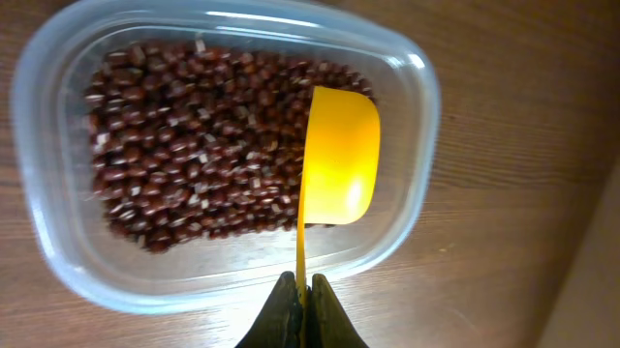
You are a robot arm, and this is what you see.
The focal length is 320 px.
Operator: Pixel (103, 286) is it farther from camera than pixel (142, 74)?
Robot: yes
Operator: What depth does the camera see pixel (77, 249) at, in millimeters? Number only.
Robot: 168
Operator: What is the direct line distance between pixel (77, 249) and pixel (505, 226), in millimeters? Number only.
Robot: 369
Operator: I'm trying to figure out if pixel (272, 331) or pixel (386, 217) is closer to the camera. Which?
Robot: pixel (272, 331)
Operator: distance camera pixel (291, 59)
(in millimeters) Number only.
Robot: 151
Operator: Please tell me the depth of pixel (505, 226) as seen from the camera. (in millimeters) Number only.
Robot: 328
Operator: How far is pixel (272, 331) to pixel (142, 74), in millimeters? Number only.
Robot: 111
